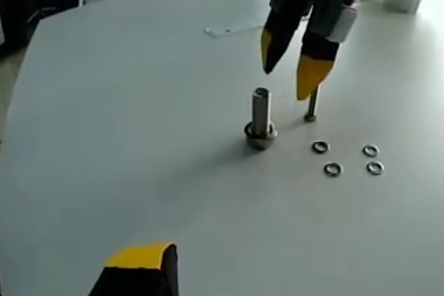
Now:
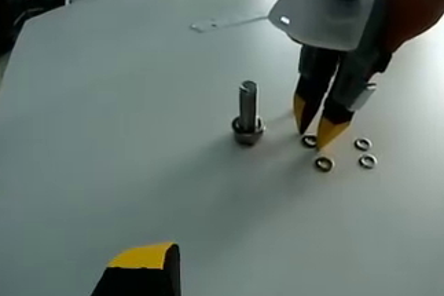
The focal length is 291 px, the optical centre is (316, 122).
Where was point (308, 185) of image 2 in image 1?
[316, 188]
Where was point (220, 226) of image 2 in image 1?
[229, 225]
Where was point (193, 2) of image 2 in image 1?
[206, 6]
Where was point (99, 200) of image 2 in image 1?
[111, 197]
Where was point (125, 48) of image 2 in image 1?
[139, 51]
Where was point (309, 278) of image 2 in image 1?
[314, 278]
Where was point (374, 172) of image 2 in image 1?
[381, 178]
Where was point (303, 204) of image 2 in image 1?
[310, 206]
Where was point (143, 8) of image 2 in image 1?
[157, 11]
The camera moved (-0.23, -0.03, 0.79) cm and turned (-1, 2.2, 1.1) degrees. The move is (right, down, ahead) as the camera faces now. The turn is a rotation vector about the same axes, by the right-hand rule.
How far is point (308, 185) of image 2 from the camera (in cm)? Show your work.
Match in image 1: (316, 188)
Lens distortion: small
With the camera's turn undone = (316, 188) rotated by (1, -2.2, -1.1) degrees = (306, 183)
Disparity in x = 306 - 308 = -2 px, too small to triangulate
Depth by eye ≈ 28.1 cm
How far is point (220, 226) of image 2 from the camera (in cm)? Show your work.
Match in image 1: (229, 225)
Lens distortion: too large to triangulate
Depth by eye ≈ 22.8 cm
